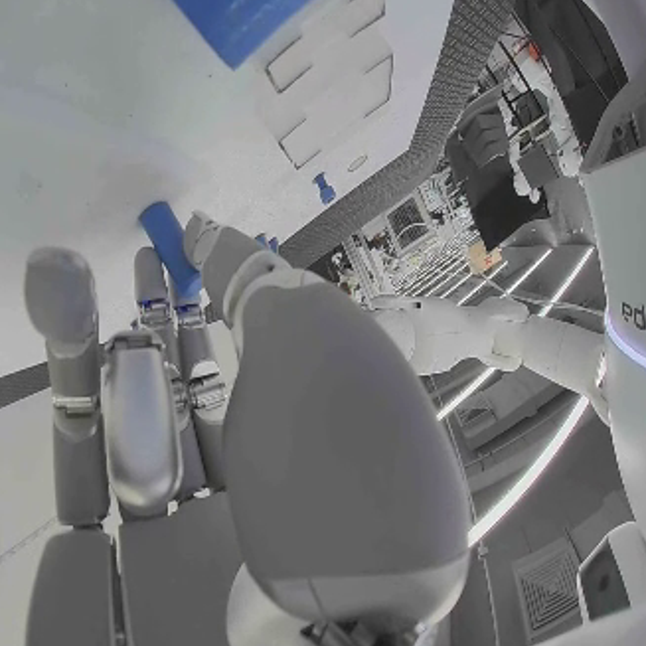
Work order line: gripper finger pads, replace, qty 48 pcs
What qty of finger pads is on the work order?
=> 48 pcs
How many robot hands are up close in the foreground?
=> There is one robot hand in the foreground.
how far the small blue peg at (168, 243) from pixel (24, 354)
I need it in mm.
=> Approximately 166 millimeters.
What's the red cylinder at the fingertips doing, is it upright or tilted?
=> It's blue, not red, and looks tilted.
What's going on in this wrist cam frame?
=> A grey robot hand is at a pale work surface with its fingertips around a blue cylinder, with an industrial-looking room in the background.
